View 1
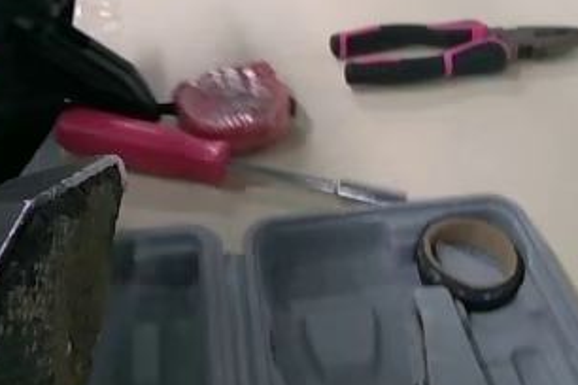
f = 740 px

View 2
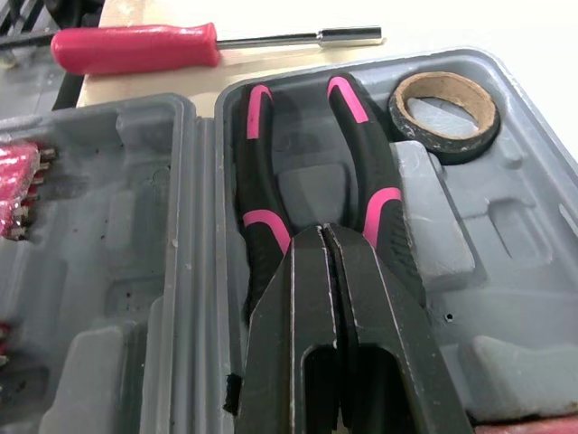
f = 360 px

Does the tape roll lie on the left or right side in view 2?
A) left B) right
B

